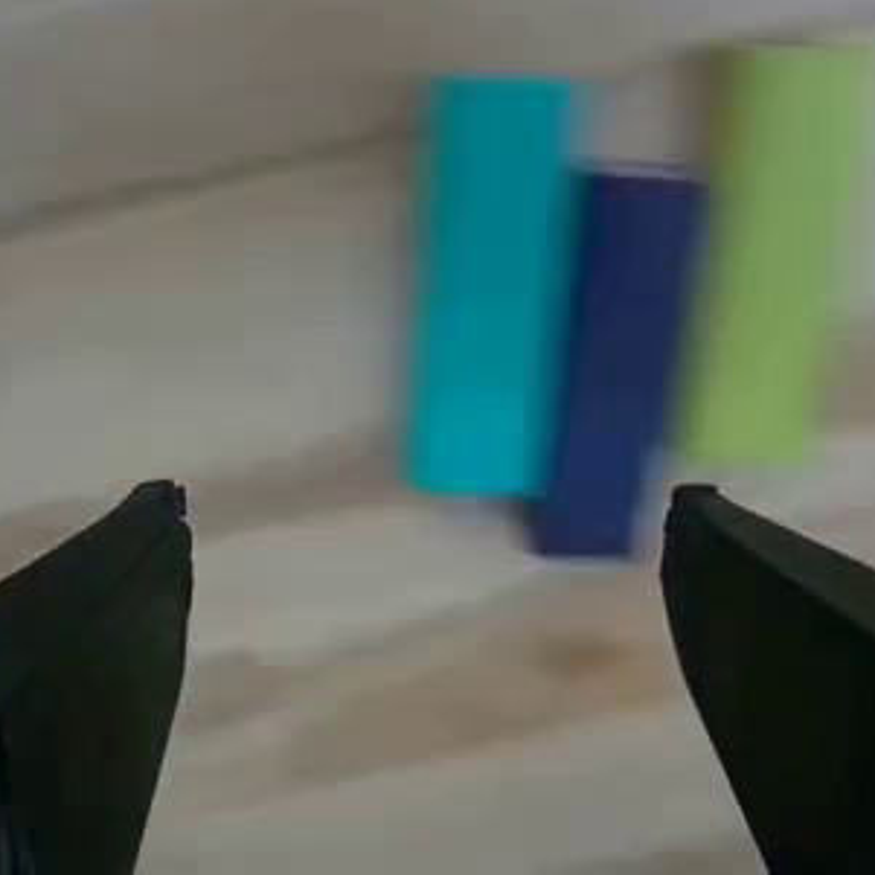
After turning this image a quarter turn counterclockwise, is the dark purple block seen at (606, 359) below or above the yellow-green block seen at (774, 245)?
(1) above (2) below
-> (2) below
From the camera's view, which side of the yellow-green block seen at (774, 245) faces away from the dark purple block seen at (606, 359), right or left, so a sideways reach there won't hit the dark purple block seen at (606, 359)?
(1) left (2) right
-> (2) right
